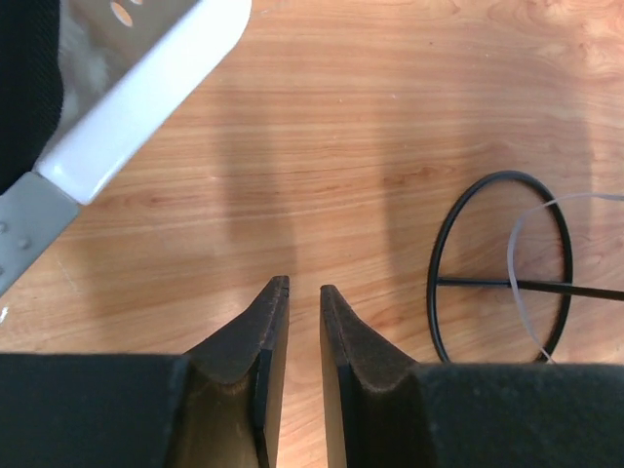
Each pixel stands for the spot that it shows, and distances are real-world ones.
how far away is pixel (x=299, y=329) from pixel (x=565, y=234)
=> 21.8 centimeters
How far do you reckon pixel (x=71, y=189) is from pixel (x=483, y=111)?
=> 24.2 centimeters
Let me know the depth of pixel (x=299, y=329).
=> 19.9 centimeters
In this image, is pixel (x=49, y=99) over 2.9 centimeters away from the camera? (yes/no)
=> Yes
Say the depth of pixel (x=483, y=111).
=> 25.7 centimeters
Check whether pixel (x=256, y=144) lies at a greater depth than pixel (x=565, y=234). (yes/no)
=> No
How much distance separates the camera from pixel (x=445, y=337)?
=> 24.8 centimeters
